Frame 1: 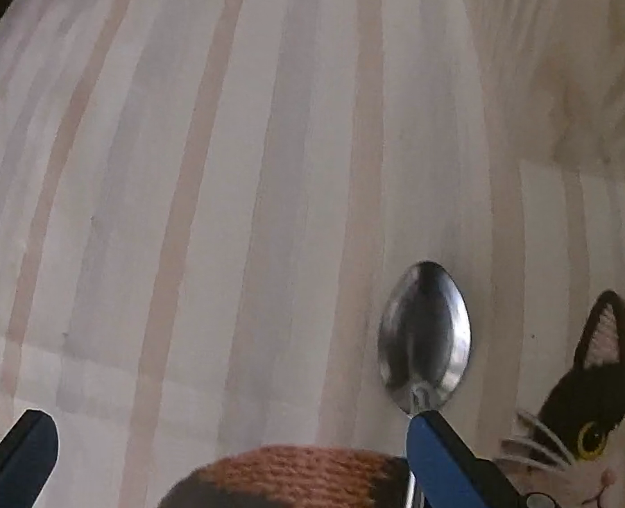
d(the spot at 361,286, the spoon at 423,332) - 3.2 centimeters
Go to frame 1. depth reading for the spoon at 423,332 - 15.2 centimeters
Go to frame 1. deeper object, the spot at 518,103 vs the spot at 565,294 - the spot at 518,103
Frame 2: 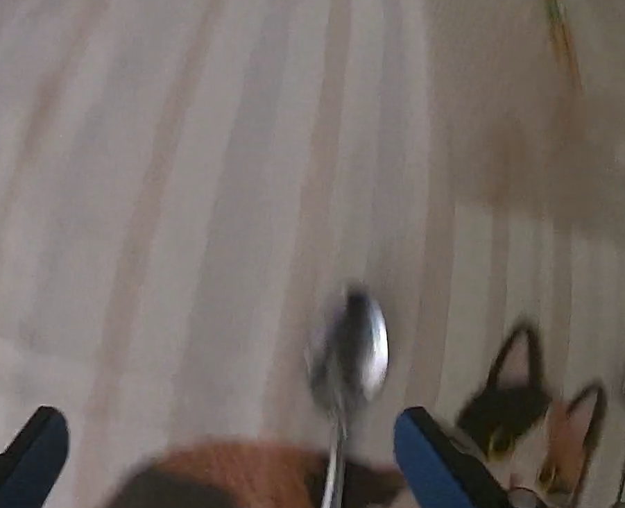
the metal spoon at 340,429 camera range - 16.6 centimeters
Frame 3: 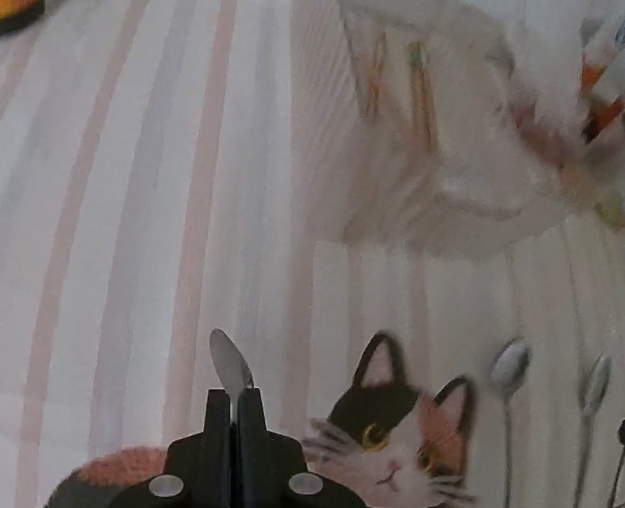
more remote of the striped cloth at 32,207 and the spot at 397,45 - the spot at 397,45
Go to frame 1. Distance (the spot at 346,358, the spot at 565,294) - 10.2 centimeters
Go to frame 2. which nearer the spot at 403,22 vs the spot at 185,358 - the spot at 185,358
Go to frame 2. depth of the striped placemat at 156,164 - 18.7 centimeters
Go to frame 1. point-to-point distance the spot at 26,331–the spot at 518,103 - 27.5 centimeters
